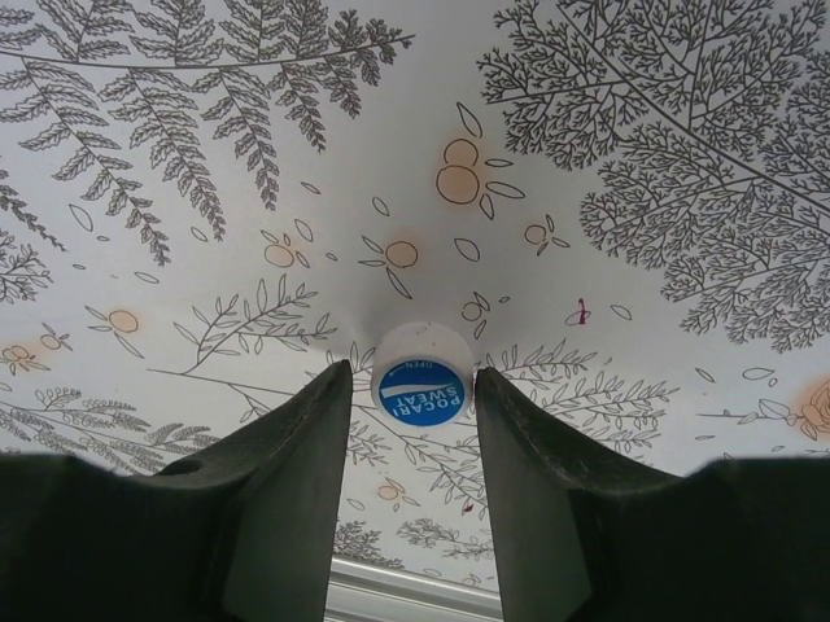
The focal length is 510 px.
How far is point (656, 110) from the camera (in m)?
0.117
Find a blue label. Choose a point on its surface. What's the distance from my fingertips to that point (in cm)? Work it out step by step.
Where the fingertips would meet: pixel (411, 374), depth ≈ 14.9 cm
Blue label: pixel (422, 391), depth ≈ 14.4 cm
Forward = object depth − fingertip depth = 14.4 − 14.9 = -0.5 cm
Right of the fingertips ≈ 0.3 cm
Down from the fingertips ≈ 0.4 cm
Total distance = √(forward² + right² + down²) = √((-0.5)² + 0.3² + 0.4²) = 0.7 cm
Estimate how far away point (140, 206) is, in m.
0.135
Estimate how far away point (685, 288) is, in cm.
14.0
